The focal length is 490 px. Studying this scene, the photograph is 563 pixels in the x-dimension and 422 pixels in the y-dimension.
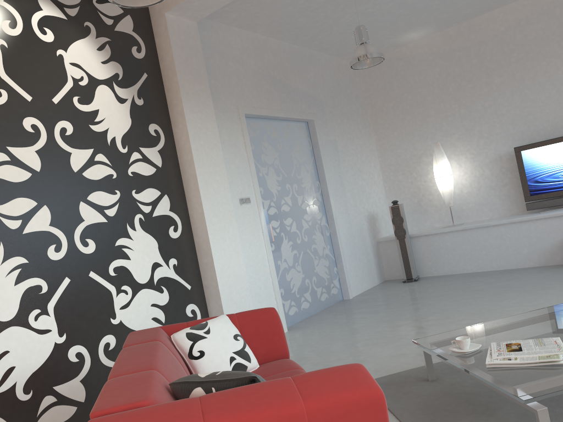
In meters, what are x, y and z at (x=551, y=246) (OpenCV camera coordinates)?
(3.38, 0.45, 6.11)

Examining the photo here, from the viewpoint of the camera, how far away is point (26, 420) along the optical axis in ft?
10.4

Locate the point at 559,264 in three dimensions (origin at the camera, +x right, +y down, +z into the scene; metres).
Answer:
(3.47, 0.67, 6.07)

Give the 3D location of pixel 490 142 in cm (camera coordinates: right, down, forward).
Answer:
(298, -99, 697)

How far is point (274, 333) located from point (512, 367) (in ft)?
4.40

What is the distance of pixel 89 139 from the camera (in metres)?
3.88

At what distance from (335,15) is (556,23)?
2.97m

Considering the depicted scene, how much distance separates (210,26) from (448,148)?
4013 mm

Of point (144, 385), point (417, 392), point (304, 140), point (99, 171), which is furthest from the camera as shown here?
point (304, 140)

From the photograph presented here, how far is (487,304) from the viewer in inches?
191

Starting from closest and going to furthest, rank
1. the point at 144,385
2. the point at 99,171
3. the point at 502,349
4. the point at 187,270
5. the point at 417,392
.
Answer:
the point at 144,385 → the point at 502,349 → the point at 417,392 → the point at 99,171 → the point at 187,270

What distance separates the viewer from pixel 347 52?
7.32 metres

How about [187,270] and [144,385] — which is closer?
[144,385]

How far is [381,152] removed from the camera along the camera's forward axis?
7974 mm

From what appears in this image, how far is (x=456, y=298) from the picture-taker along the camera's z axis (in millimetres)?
5347

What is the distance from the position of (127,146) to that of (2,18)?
4.16 feet

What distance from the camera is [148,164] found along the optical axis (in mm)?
4300

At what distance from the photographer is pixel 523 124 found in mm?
6688

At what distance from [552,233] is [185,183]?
458cm

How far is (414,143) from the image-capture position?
763cm

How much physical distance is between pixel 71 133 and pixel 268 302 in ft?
8.63

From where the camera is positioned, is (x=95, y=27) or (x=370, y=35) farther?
(x=370, y=35)

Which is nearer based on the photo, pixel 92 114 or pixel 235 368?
pixel 235 368
